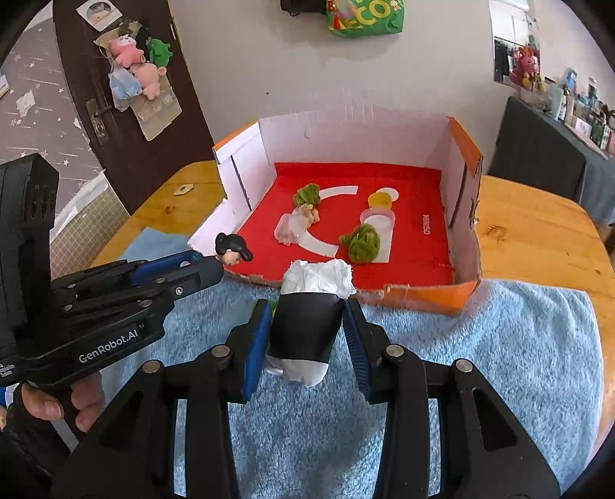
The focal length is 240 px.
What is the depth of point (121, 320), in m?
0.070
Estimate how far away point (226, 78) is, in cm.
110.7
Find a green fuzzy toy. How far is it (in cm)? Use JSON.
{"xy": [364, 241], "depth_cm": 21.7}
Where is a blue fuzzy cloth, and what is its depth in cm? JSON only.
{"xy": [300, 442], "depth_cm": 12.9}
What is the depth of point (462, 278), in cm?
16.8
